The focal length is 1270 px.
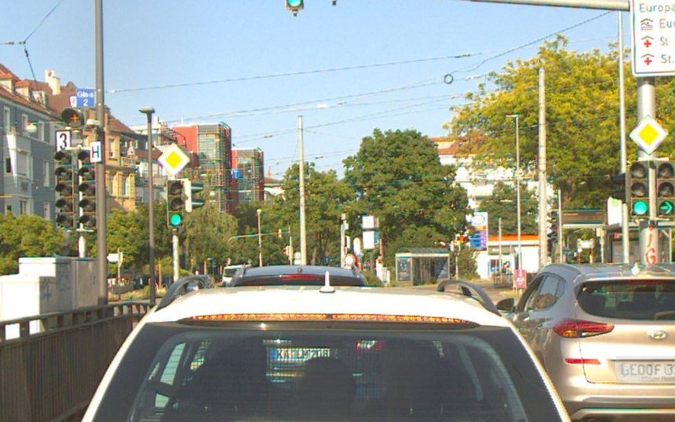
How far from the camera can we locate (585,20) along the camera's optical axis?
19435 mm

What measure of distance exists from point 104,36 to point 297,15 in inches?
220

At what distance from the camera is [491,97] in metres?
69.6

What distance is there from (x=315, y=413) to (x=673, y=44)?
55.5 feet

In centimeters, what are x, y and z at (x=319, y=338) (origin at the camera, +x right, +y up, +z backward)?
(-5, -35, -361)

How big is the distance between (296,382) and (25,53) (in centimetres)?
2270

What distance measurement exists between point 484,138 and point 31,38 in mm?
48860

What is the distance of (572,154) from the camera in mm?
71070

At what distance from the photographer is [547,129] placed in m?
69.1

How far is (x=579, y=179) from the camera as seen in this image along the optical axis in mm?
73016

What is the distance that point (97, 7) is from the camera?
1388 cm

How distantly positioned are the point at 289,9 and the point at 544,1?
389 cm

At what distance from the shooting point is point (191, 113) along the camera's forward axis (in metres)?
22.9

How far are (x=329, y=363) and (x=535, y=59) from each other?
71.2 m

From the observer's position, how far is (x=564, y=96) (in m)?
69.0

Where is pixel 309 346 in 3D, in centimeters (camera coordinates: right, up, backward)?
(-8, -35, -346)

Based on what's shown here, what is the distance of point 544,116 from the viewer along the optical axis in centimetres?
6707

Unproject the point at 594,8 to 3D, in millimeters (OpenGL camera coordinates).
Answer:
(3903, 2930, -19497)
